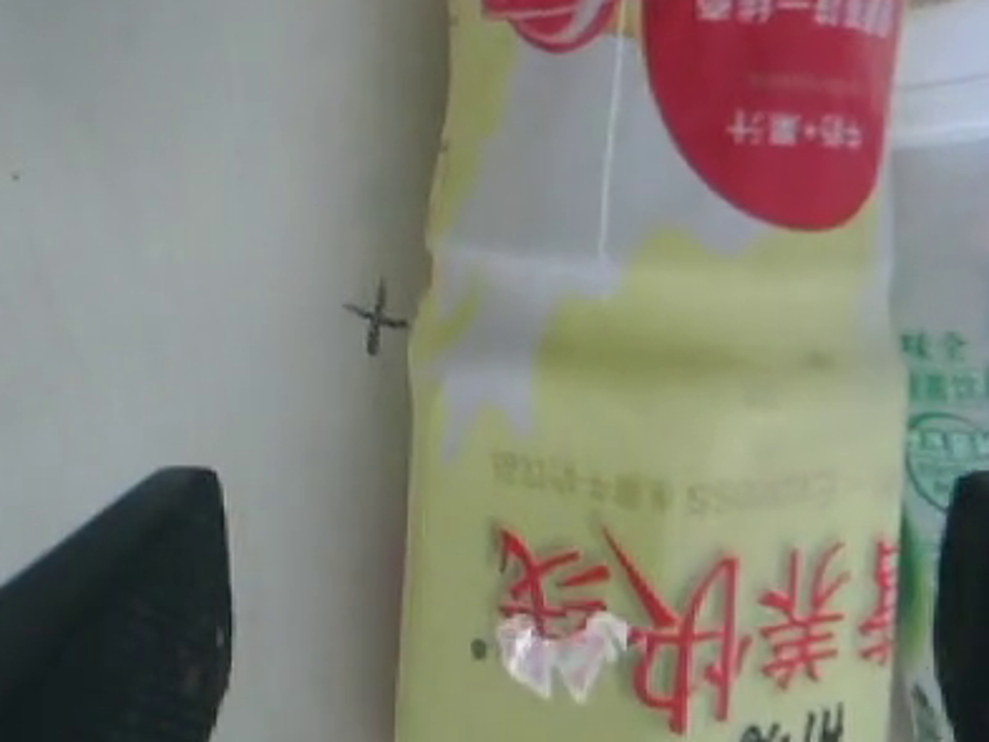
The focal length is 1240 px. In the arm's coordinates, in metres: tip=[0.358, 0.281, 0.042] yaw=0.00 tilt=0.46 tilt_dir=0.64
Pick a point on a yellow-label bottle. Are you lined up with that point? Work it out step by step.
Yellow-label bottle: at (663, 418)
Spot straight below the gripper: (589, 555)
Error right in the picture ≈ 0.007 m
Error up in the picture ≈ 0.014 m
Picture right, in the arm's axes = (cos(yaw), sin(yaw)) = (cos(0.00), sin(0.00)) = (1.000, 0.000)
Picture up, in the arm's axes = (-sin(yaw), cos(yaw)) = (0.000, 1.000)
Move = error right · picture right + error up · picture up = 0.007 · (1.000, 0.000) + 0.014 · (0.000, 1.000) = (0.007, 0.014) m
Goal = tip + move = (0.358, 0.281) + (0.007, 0.014) = (0.365, 0.295) m
Length of the move = √(0.007² + 0.014²) = 0.016 m
Lined up (within 0.02 m)? 0.016 < 0.02, so yes
